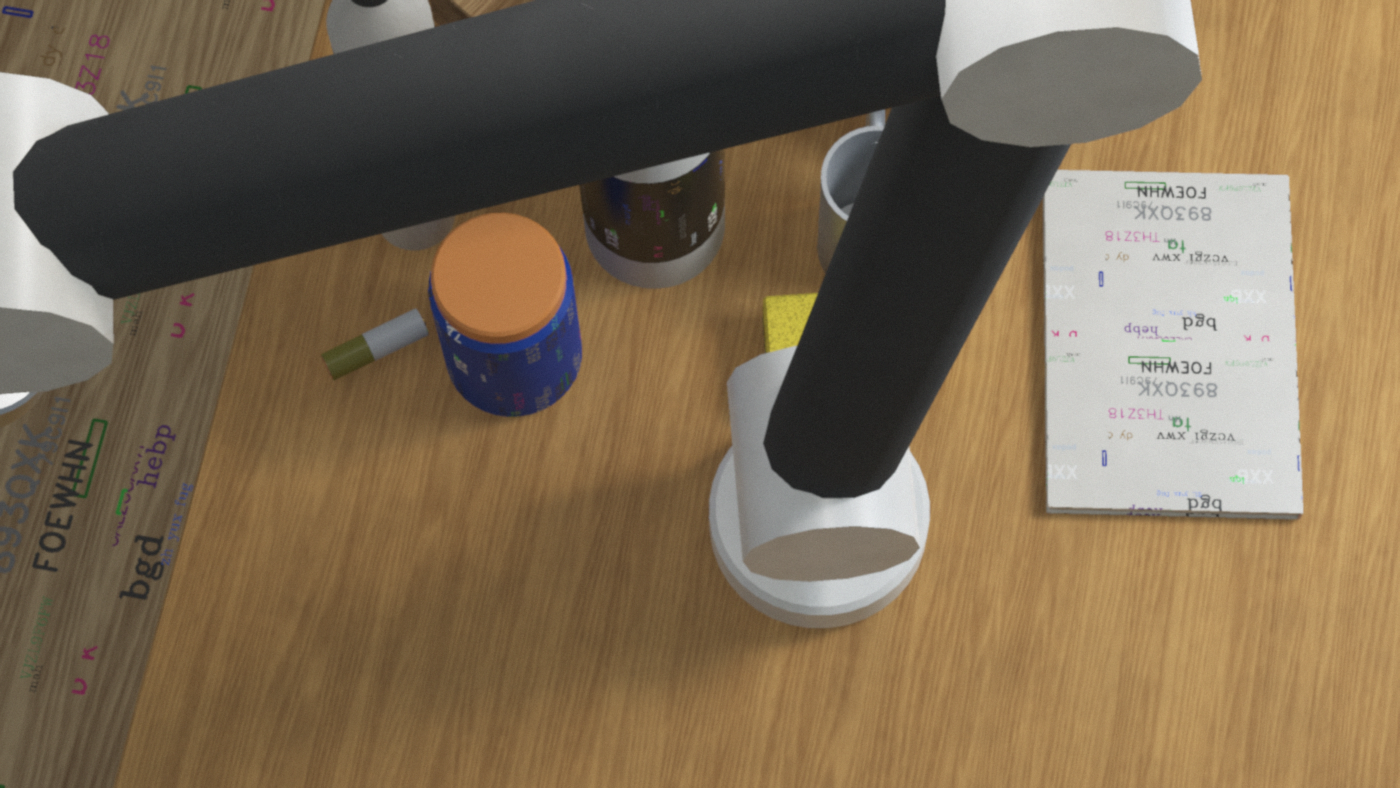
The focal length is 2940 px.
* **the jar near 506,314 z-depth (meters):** 1.68
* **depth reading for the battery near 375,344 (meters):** 1.80
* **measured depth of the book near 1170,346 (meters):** 1.79
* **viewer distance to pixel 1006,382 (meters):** 1.80
